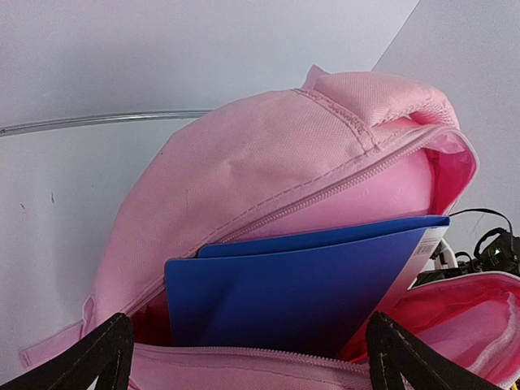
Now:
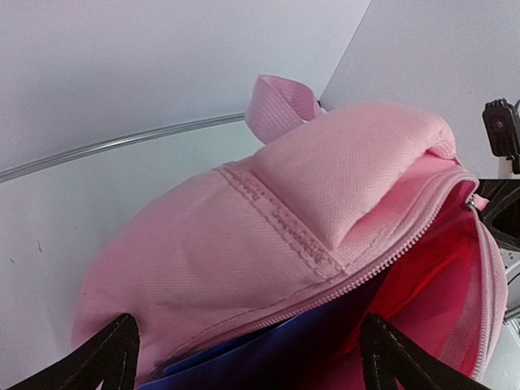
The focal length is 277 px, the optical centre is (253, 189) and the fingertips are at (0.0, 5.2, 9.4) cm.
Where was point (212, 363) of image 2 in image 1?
[243, 260]
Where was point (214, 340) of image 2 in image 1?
[252, 225]
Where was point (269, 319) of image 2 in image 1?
[308, 200]
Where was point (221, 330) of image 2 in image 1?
[263, 211]
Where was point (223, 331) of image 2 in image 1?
[263, 214]
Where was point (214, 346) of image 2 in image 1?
[247, 240]
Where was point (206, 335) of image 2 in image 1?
[247, 218]
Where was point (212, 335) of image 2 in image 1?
[252, 218]
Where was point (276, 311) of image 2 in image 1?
[317, 190]
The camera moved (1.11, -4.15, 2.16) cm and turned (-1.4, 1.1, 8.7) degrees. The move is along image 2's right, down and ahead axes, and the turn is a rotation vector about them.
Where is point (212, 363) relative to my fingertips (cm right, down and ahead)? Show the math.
Match in image 1: (243, 260)
Lens distortion: too large to triangulate
Estimated depth ≈ 9.3 cm
Right of the camera ≈ -1.6 cm
Down from the camera ≈ 6.8 cm
From the fingertips = (right, down, depth) - fingertips = (-1.6, 6.8, 9.3) - (0.0, 5.2, 9.4) = (-1.6, 1.6, -0.1) cm
Is that point where the fingertips would close? maybe
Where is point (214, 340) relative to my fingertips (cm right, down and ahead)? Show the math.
Match in image 1: (252, 225)
Lens distortion: too large to triangulate
Estimated depth ≈ 8.2 cm
Right of the camera ≈ -1.3 cm
Down from the camera ≈ 5.0 cm
From the fingertips = (right, down, depth) - fingertips = (-1.3, 5.0, 8.2) - (0.0, 5.2, 9.4) = (-1.3, -0.2, -1.2) cm
Is that point where the fingertips would close? yes
